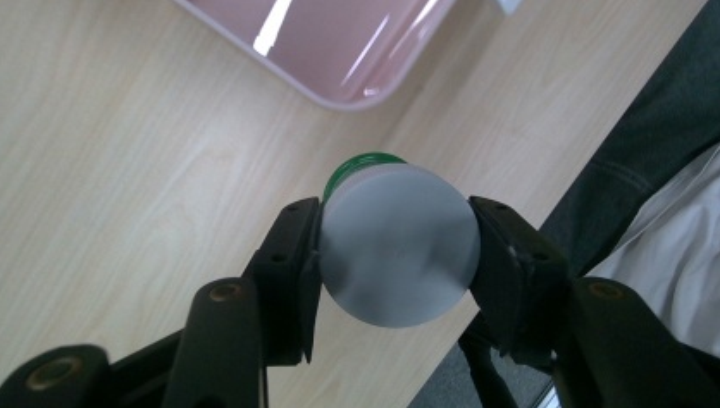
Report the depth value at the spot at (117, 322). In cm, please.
Approx. 28.7 cm
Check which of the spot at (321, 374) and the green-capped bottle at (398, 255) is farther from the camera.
The spot at (321, 374)
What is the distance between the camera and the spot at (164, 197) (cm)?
Approx. 27.1 cm
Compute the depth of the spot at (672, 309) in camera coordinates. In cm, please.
Approx. 34.4 cm
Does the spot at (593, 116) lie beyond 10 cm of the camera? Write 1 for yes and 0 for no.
1
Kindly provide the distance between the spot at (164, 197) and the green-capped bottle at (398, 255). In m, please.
Approx. 0.235 m
